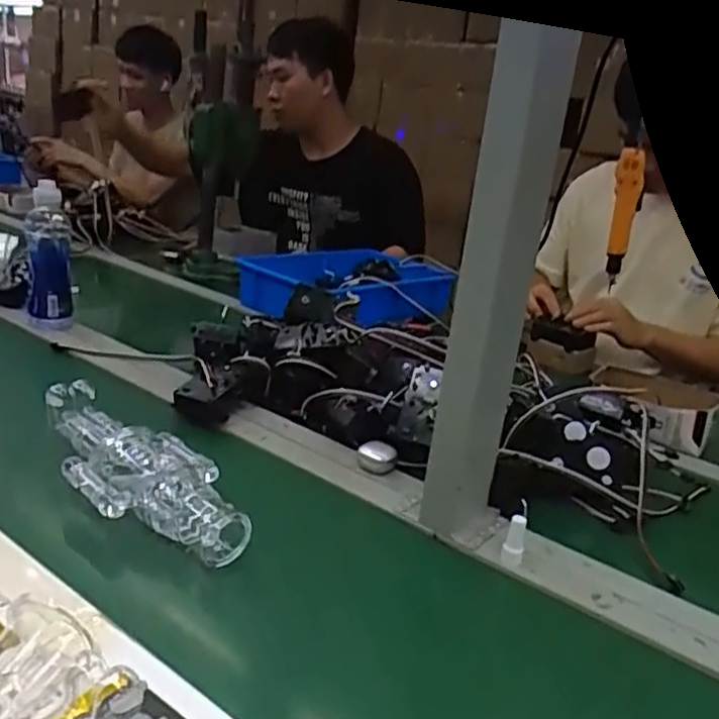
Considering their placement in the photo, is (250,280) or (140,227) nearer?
(250,280)

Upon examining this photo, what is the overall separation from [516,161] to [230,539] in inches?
16.50

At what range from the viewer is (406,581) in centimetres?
72.7

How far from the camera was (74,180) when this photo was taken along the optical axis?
7.170ft

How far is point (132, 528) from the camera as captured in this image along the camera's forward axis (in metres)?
0.653

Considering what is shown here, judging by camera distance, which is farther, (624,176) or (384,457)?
(624,176)

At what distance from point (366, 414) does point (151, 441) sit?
0.283 meters

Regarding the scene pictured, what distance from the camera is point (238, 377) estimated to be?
3.010ft

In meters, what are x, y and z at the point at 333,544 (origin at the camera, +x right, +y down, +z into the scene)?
(-0.026, 0.189, 0.713)

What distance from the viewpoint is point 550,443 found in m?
0.829

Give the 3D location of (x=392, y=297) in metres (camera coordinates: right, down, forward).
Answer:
(0.062, -0.117, 1.322)

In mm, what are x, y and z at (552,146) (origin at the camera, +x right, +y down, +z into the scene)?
(169, -186, 613)

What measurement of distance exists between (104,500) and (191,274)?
2.967ft

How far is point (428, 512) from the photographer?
0.727 metres

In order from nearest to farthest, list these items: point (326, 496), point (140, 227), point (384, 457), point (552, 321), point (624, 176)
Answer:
point (326, 496), point (384, 457), point (624, 176), point (552, 321), point (140, 227)

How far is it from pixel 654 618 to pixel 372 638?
278 mm

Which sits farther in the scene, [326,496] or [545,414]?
[545,414]

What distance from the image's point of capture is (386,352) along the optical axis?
2.971ft

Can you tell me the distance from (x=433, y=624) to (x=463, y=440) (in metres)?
0.200

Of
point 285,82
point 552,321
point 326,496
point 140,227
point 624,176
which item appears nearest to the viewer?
point 326,496

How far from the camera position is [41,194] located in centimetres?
105.2

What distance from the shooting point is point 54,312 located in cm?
111.4

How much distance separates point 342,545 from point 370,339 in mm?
290
